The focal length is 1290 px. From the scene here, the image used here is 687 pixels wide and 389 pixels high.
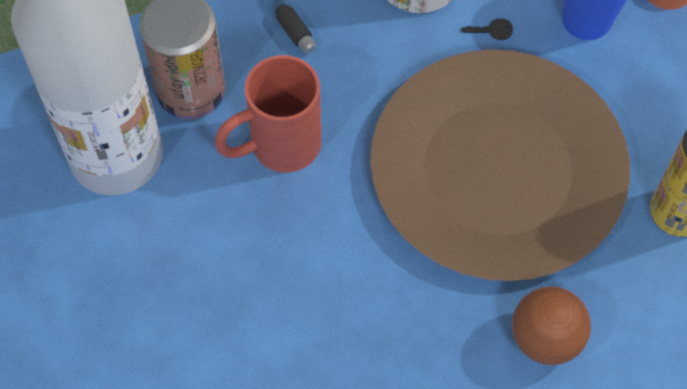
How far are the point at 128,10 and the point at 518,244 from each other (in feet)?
2.93

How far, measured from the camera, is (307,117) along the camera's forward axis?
1.12 m

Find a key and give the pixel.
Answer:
(492, 29)

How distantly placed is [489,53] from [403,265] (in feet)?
0.75

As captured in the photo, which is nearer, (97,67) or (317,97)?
(97,67)

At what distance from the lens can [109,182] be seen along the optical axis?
116.5 cm

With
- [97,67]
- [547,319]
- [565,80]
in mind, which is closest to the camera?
[97,67]

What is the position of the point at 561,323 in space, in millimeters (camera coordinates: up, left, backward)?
(-107, -179, -1066)

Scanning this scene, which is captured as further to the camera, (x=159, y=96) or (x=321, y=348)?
(x=159, y=96)

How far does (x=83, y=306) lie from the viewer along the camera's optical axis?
1.14 metres

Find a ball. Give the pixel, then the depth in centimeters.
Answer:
[551,326], 106.7 centimeters

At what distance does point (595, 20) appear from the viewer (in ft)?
4.01

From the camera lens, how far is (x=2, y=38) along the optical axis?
5.946 feet

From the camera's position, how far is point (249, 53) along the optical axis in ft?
4.12

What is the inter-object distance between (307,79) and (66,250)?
0.27 meters

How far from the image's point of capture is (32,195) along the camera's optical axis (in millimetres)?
1188

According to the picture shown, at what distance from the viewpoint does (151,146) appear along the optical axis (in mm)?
1161

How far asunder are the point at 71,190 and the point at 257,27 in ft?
0.80

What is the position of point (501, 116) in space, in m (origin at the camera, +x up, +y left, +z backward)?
(0.074, -0.149, -1.221)
